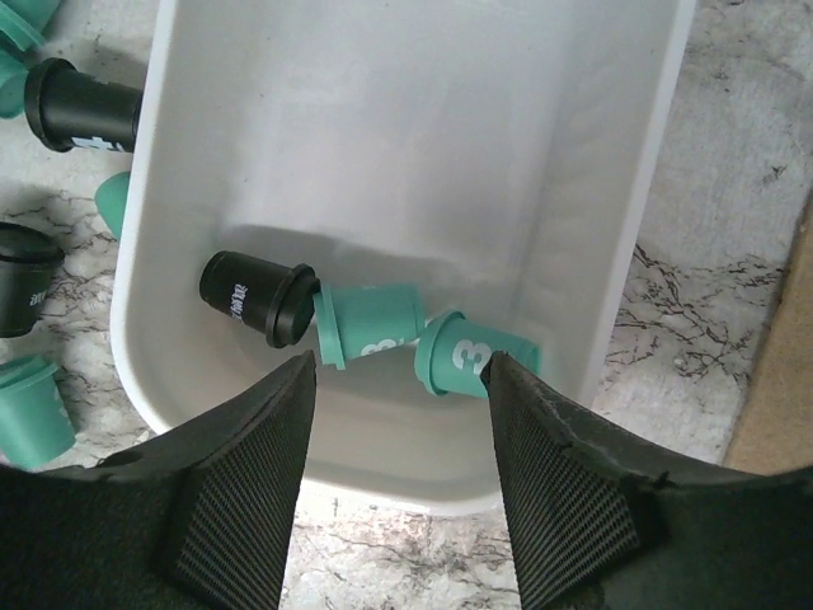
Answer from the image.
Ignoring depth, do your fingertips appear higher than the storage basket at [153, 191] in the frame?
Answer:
no
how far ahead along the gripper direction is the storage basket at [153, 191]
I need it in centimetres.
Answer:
5
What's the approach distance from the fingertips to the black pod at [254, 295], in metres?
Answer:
0.05
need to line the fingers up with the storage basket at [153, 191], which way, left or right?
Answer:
left
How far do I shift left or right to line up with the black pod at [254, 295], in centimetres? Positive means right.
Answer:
-5
